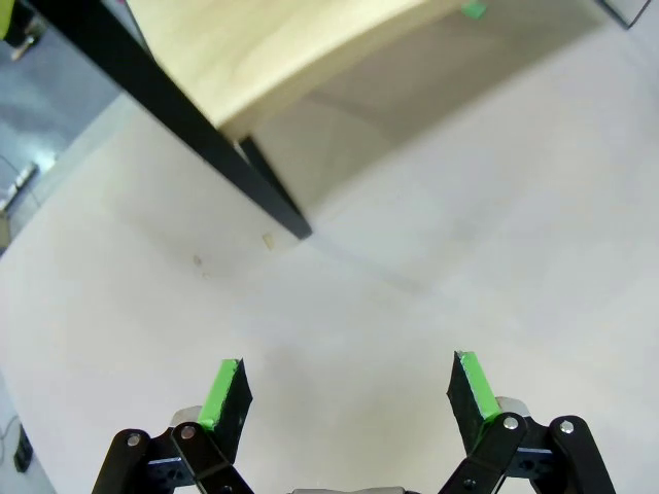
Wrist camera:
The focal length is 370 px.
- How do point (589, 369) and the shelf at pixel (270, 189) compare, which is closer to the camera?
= shelf at pixel (270, 189)
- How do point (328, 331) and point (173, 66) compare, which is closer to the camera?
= point (173, 66)
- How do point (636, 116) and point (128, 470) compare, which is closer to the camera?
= point (128, 470)
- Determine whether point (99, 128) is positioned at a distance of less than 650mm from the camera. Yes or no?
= No.
